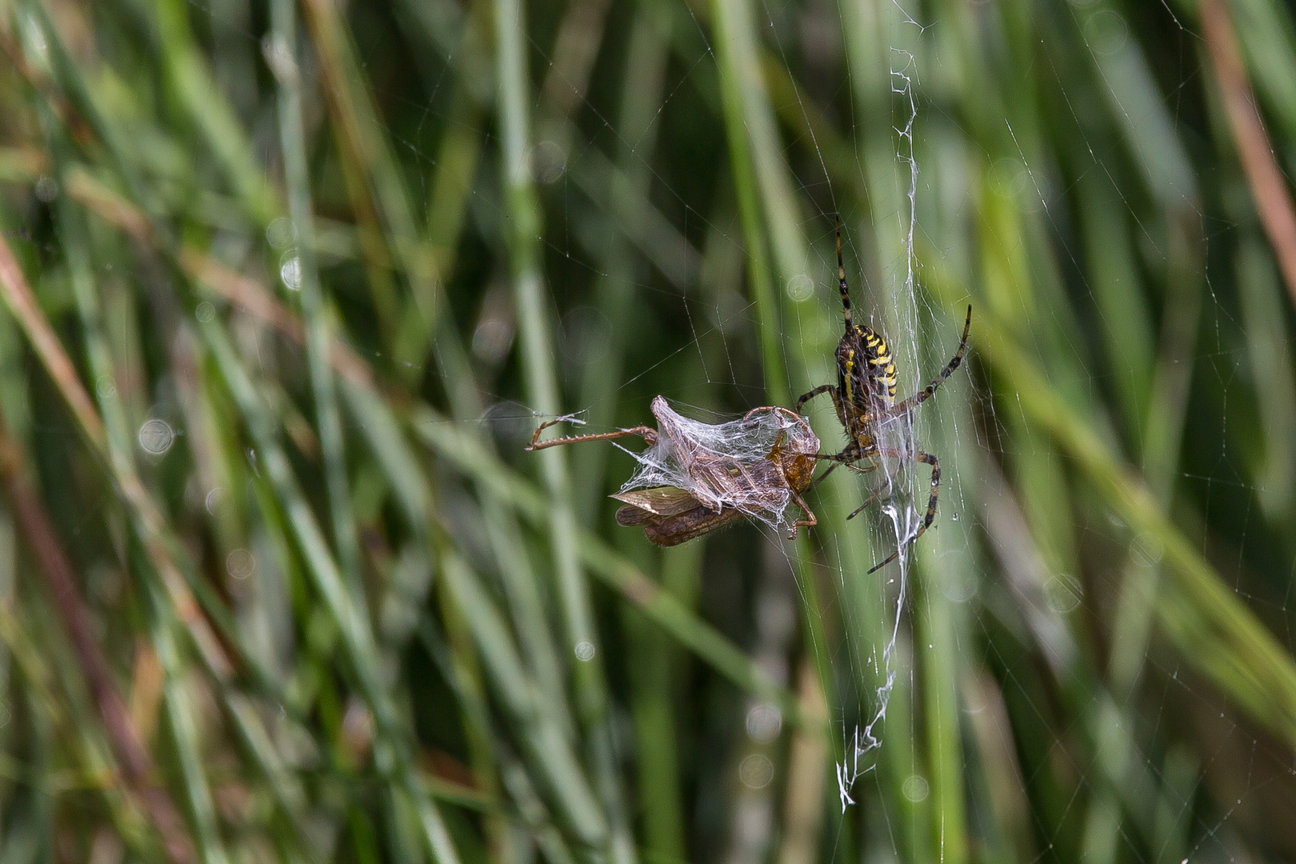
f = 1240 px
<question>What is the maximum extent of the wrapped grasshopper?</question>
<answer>My estimate is 0.031 meters.</answer>
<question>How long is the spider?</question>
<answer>Best guess, 0.040 meters.</answer>
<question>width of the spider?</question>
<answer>roughly 0.020 meters</answer>
